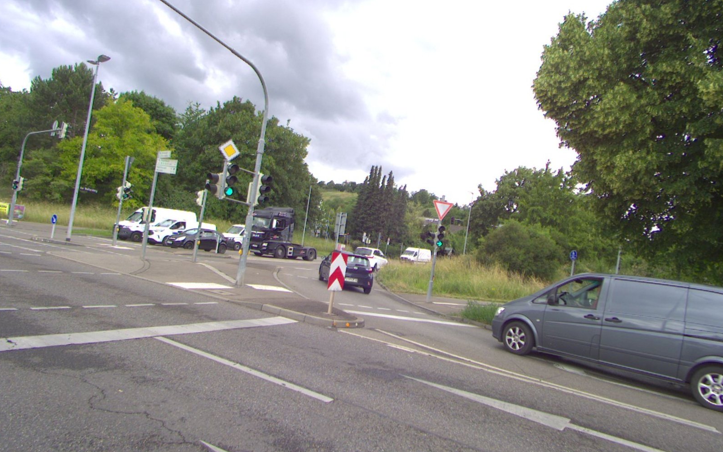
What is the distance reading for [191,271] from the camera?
14.7 meters

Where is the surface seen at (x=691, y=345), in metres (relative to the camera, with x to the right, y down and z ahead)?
(5.13, 1.78, 6.82)

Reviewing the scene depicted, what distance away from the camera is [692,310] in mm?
6955

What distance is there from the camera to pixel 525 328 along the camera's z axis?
8.74 meters

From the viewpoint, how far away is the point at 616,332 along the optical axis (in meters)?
7.56

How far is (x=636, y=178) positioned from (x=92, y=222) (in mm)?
39681

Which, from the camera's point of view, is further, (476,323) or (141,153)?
(141,153)

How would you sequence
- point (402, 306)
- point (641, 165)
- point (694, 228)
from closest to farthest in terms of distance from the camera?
point (641, 165) < point (694, 228) < point (402, 306)

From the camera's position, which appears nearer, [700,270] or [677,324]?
[677,324]

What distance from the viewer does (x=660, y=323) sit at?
23.5 ft

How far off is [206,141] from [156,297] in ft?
171

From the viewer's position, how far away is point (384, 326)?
9607mm

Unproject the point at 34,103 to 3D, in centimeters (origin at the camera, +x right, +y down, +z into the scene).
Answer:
(-3406, -1224, 4747)

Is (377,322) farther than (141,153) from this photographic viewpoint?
No

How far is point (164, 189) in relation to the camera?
51794 millimetres

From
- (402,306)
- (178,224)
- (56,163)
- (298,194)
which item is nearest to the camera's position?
(402,306)

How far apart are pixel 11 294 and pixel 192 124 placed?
59629 millimetres

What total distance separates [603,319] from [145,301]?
27.3ft

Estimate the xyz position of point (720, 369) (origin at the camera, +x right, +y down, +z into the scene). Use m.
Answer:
(5.41, 2.09, 6.60)

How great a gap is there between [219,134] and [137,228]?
31274 millimetres

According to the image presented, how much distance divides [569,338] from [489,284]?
49.1ft

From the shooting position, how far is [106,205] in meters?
48.1

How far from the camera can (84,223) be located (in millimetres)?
36890
